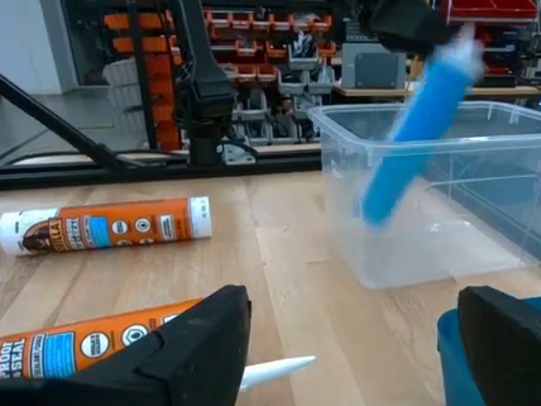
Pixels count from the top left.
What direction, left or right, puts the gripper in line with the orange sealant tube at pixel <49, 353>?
Left
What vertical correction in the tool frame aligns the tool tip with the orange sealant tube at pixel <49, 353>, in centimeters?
Down by 11.2 cm
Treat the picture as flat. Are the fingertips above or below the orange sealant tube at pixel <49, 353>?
Above
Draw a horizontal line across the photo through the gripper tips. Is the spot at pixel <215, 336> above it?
No
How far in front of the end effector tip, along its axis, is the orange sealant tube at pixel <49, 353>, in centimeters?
About 11.6 cm
